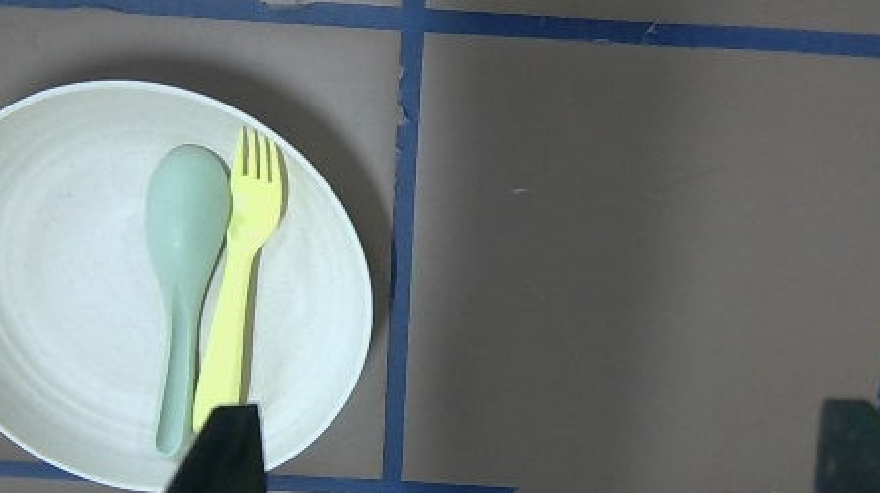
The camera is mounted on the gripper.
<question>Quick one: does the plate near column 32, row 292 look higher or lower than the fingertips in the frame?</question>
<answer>In the frame, the plate near column 32, row 292 appears higher than the fingertips.</answer>
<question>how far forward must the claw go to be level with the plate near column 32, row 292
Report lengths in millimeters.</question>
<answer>Something like 254 millimetres.</answer>
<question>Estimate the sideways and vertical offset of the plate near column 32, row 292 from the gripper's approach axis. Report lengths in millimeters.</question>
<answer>Shift 219 millimetres to the left and 58 millimetres down.</answer>
